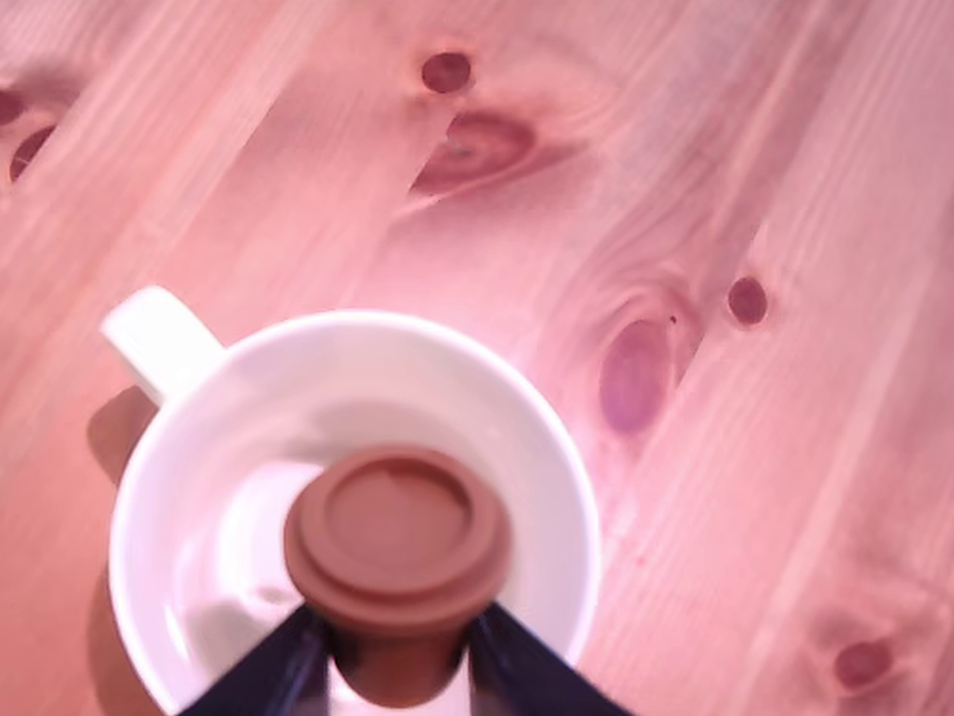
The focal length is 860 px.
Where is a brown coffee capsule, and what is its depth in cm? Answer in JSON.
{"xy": [398, 536], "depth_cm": 11.3}
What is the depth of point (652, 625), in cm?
22.5
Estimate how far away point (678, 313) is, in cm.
24.3
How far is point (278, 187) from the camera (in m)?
0.241
